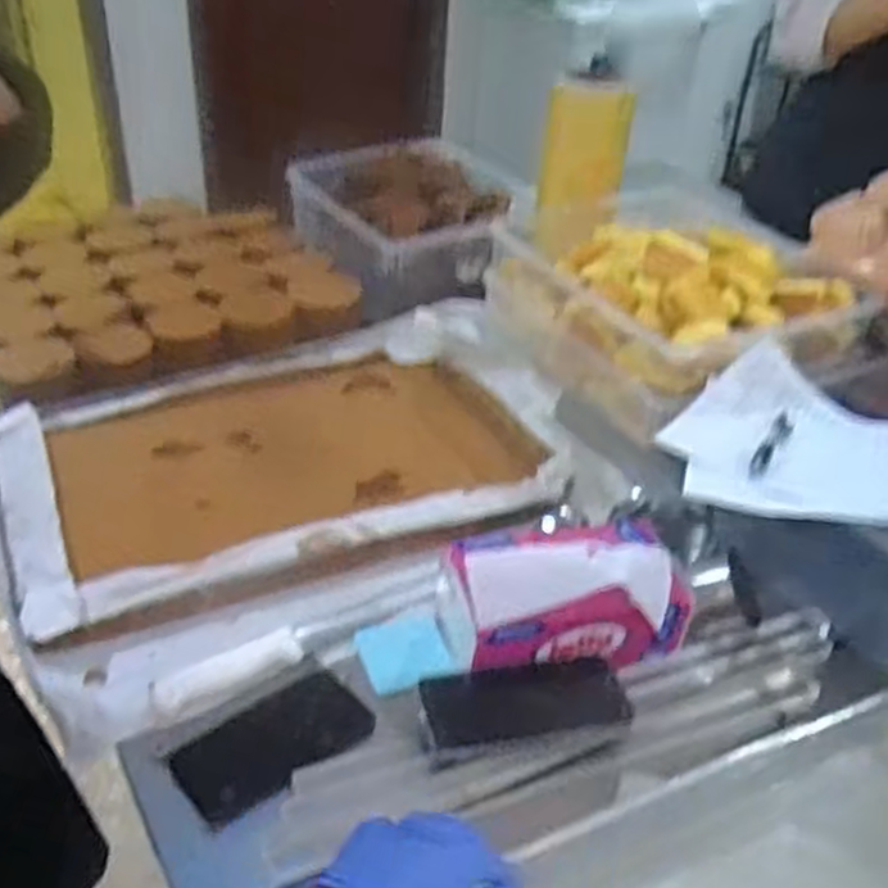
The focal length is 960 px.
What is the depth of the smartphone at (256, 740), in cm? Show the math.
Opposite edges: (183, 795), (354, 692)
Physical size parallel to the image plane ≈ 16.4 cm
Size in pixels = √((354 - 183)² + (795 - 692)²) = 200 px
Depth = focal length × physical size / size in pixels = 960 × 16.4 / 200 = 78.7 cm
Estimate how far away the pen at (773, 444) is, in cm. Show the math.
Opposite edges: (789, 415), (752, 477)
Physical size parallel to the image plane ≈ 6.7 cm
Size in pixels = √((789 - 752)² + (477 - 415)²) = 72 px
Depth = focal length × physical size / size in pixels = 960 × 6.7 / 72 = 89.3 cm
